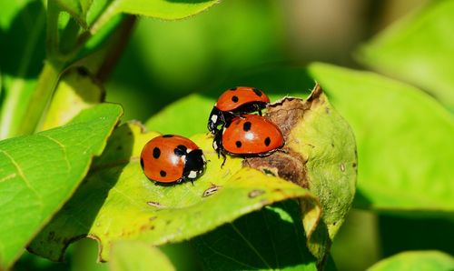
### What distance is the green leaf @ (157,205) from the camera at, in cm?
It's 13.6 cm away.

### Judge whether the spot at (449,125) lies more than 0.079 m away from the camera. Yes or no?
Yes

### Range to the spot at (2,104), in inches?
Looks like 6.3 in.

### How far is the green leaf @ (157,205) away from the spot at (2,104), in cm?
Close to 3.5 cm.

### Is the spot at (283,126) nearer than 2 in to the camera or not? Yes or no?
No

